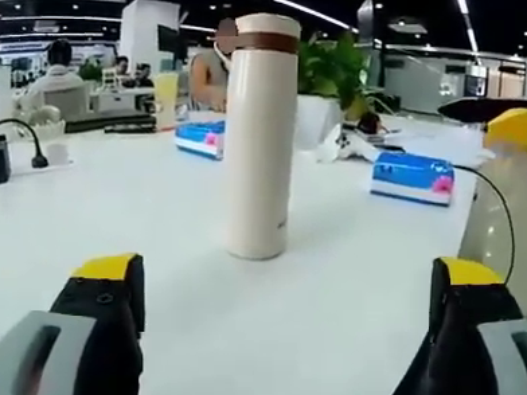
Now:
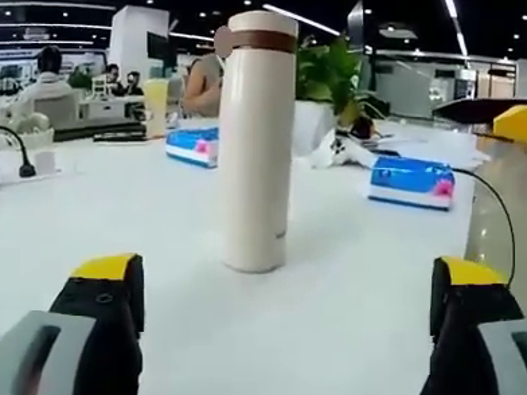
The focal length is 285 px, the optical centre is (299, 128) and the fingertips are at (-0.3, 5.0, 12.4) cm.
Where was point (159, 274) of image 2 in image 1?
[165, 263]
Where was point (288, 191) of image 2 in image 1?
[289, 184]
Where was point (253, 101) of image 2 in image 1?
[256, 100]
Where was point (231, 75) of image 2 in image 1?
[236, 75]
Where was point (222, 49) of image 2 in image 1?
[226, 45]
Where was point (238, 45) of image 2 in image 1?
[242, 45]
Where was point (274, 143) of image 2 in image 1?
[276, 140]
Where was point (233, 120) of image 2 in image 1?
[238, 117]
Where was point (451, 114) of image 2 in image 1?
[453, 113]
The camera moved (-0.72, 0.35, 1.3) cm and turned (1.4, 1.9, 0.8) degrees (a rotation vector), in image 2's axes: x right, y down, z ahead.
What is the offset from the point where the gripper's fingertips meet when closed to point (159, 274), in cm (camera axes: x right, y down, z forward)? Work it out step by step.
In image 1: (165, 263)
Lens distortion: too large to triangulate
Estimated depth ~ 20.6 cm
Right of the camera ~ -12.4 cm
Down from the camera ~ 13.0 cm
From the fingertips = (right, down, depth) - fingertips = (-12.4, 13.0, 20.6) - (-0.3, 5.0, 12.4) = (-12.1, 8.0, 8.2) cm
Between the fingers? no
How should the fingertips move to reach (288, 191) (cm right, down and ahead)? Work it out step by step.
In image 1: (289, 184)
Lens distortion: small
With the camera's turn undone = (289, 184) rotated by (-1.4, -1.9, -0.8) degrees = (280, 192)
Parallax in x = 280 - 288 = -8 px, too small to triangulate
Estimated depth ~ 24.0 cm
Right of the camera = (x - centre x) * depth / focal length = (288 - 299) * 24.0 / 285 = -0.9 cm
Down from the camera = (y - centre y) * depth / focal length = (191 - 128) * 24.0 / 285 = 5.3 cm
From the fingertips = (right, down, depth) - fingertips = (-0.9, 5.3, 24.0) - (-0.3, 5.0, 12.4) = (-0.6, 0.3, 11.6) cm
Between the fingers? no
